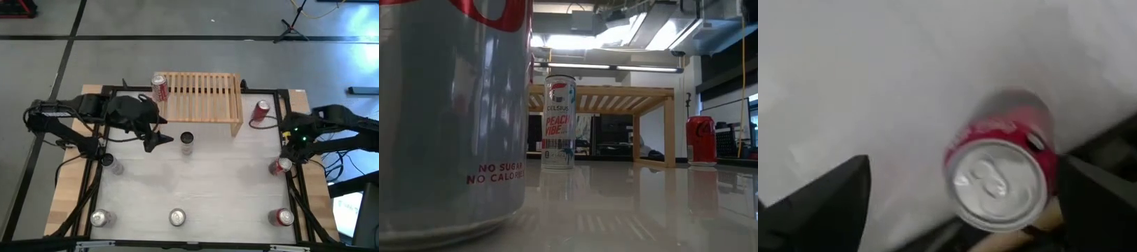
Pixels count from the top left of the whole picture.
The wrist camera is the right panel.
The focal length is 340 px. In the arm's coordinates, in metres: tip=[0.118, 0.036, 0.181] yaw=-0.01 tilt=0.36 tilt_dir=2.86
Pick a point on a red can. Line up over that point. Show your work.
Red can: at (1002, 174)
Spot straight below the gripper: (1025, 84)
Gap right in the image ≈ 0.002 m
Gap up in the image ≈ -0.029 m
Image right, in the arm's axes = (cos(yaw), sin(yaw)) = (cos(-0.01), sin(-0.01)) = (1.000, -0.010)
Image up, in the arm's axes = (-sin(yaw), cos(yaw)) = (0.010, 1.000)
Move = gap right × image right + gap up × image up = 0.002 × (1.000, -0.010) + (-0.029) × (0.010, 1.000) = (0.002, -0.029) m
Goal = tip + move = (0.118, 0.036) + (0.002, -0.029) = (0.120, 0.007) m
Distance to move = √(0.002² + (-0.029)²) = 0.029 m
Lined up already (within 0.02 m)? 0.029 ≥ 0.02, so no
